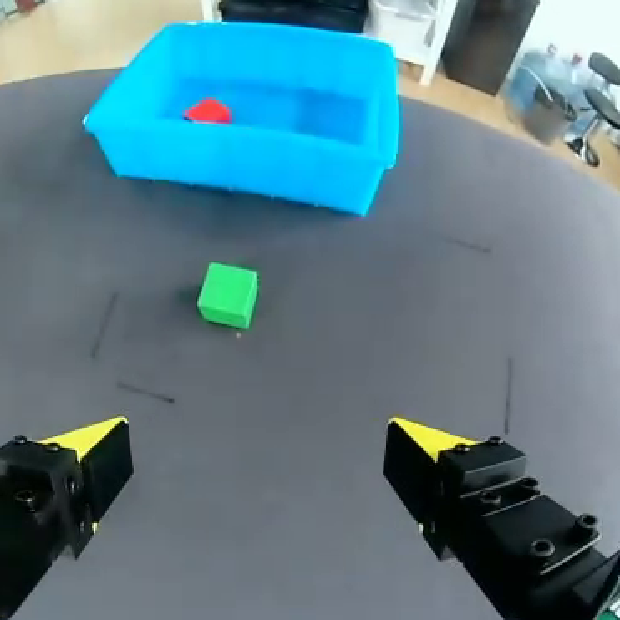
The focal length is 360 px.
[request] Estimate the camera's range to the box. Report lengths in inches. Digits only.
[reply] 9.3
[request] Any idea how wide the green cube is (inches)? Digits only.
[reply] 1.4
[request] Could you estimate how far the green cube is from the camera (inches)? Digits only.
[reply] 8.4
